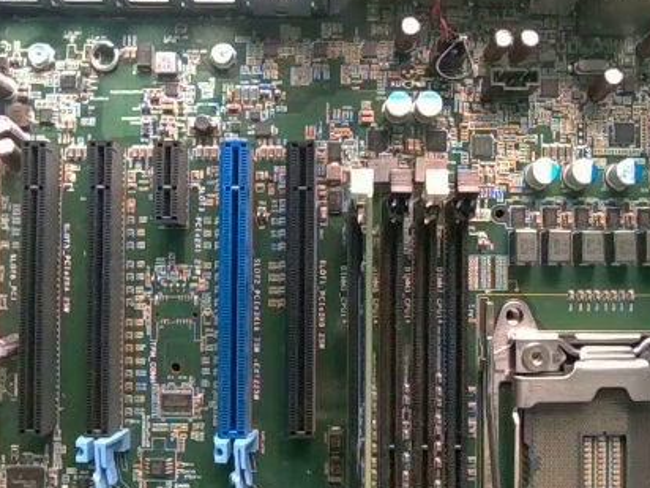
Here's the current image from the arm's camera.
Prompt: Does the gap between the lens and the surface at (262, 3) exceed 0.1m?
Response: Yes.

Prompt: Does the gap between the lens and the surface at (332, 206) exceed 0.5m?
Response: No.

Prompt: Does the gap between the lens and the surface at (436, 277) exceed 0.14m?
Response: Yes.

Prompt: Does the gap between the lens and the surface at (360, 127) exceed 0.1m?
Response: Yes.

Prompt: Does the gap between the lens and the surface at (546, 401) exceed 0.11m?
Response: Yes.

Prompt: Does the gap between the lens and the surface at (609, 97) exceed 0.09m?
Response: Yes.

